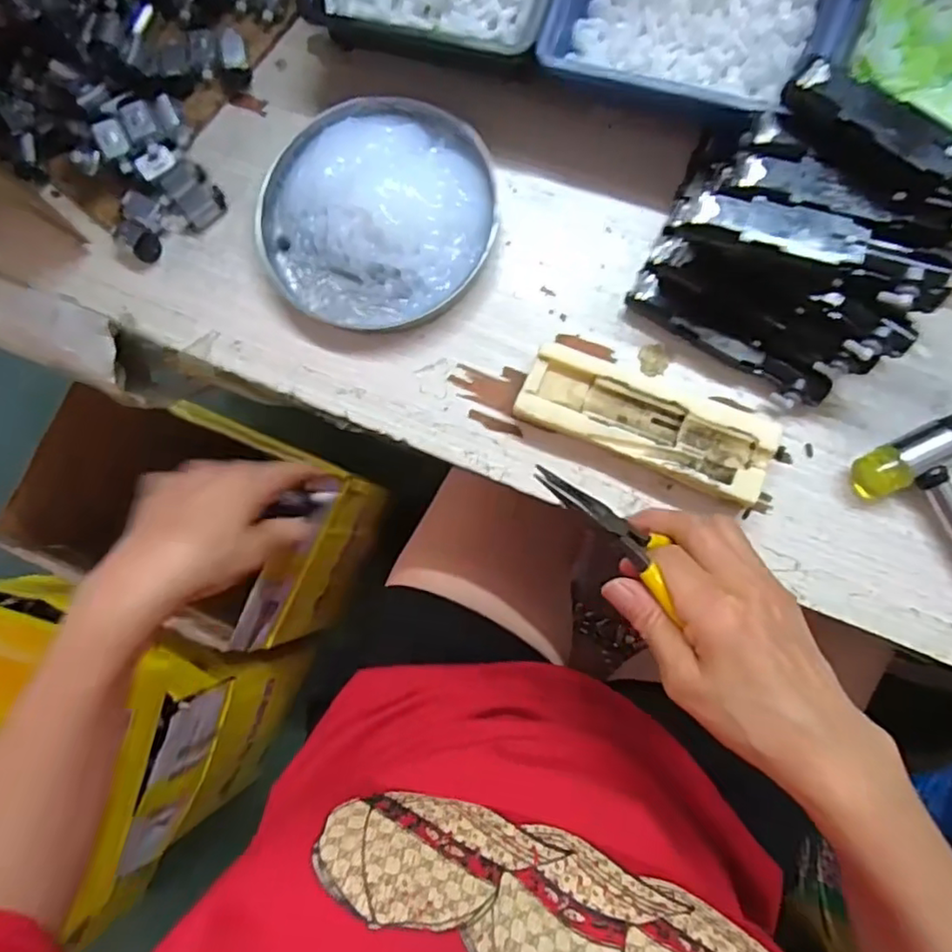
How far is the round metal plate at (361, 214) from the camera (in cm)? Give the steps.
Opposite edges: (256, 214), (498, 214)
Actual span ≈ 14.7 cm
Apparent span = 498 - 256 = 242 px
Focal length ≈ 630 px
Depth = focal length × actual span / apparent span = 630 × 14.7 / 242 = 38.3 cm
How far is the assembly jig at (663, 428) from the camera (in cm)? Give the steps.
Opposite edges: (528, 373), (767, 471)
Actual span ≈ 14.5 cm
Apparent span = √((767 - 528)² + (471 - 373)²) = 258 px
Depth = focal length × actual span / apparent span = 630 × 14.5 / 258 = 35.4 cm
